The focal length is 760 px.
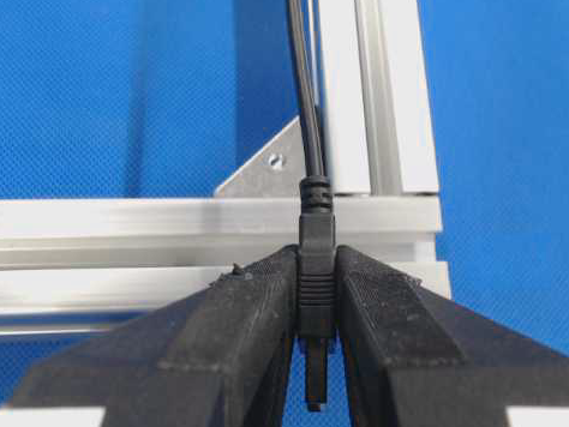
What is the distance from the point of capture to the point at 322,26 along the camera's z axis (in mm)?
228

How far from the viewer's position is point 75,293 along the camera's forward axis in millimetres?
186

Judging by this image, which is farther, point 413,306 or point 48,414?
point 413,306

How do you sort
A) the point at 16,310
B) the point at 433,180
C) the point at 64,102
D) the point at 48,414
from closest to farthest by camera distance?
the point at 48,414 < the point at 16,310 < the point at 433,180 < the point at 64,102

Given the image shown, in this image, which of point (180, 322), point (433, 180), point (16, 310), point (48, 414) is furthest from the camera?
point (433, 180)

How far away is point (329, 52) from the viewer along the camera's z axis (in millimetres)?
225

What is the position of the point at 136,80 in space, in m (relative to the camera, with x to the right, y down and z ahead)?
(-0.046, -0.041, 0.241)

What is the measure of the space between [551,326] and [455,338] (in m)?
0.151

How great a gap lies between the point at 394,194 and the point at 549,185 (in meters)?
0.065

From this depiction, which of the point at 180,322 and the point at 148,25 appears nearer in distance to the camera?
the point at 180,322

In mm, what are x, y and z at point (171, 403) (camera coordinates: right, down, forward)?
(-10, 17, 69)

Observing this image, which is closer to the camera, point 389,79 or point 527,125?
point 389,79

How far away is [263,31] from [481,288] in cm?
10.9

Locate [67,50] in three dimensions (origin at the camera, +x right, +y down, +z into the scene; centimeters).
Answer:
(-6.8, -5.1, 24.4)

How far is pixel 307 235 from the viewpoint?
156 millimetres

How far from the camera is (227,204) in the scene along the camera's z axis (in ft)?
0.653

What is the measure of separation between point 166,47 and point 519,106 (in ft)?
0.384

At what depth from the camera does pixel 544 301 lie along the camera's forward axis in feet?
0.740

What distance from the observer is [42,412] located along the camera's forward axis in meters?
0.068

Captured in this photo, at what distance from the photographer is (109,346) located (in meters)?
0.083

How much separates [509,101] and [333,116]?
0.071m

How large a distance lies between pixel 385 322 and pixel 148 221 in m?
0.113

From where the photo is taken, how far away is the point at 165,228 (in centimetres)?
19.7
